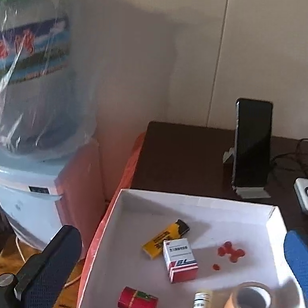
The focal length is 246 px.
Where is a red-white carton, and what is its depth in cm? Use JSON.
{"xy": [180, 260], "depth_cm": 28.3}
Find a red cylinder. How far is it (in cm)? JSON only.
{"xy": [138, 302], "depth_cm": 23.5}
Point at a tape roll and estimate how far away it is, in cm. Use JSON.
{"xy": [247, 306], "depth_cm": 23.2}
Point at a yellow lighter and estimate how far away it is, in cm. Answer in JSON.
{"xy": [165, 235], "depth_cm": 33.6}
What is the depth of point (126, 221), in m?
0.358
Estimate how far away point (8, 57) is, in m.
0.341
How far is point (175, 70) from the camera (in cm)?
60.6
